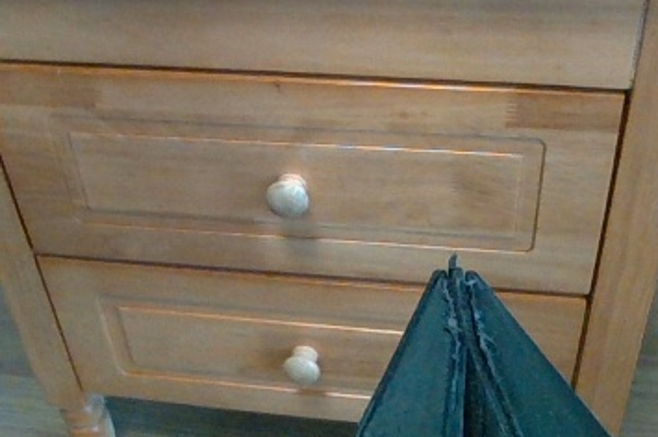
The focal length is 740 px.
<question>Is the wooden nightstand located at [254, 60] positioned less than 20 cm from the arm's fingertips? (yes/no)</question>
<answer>no</answer>
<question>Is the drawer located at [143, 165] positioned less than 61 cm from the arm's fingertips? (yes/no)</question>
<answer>yes</answer>
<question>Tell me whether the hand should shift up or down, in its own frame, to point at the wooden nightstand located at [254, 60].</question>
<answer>down</answer>
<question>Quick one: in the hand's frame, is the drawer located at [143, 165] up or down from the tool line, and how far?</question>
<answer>17.9 cm down</answer>
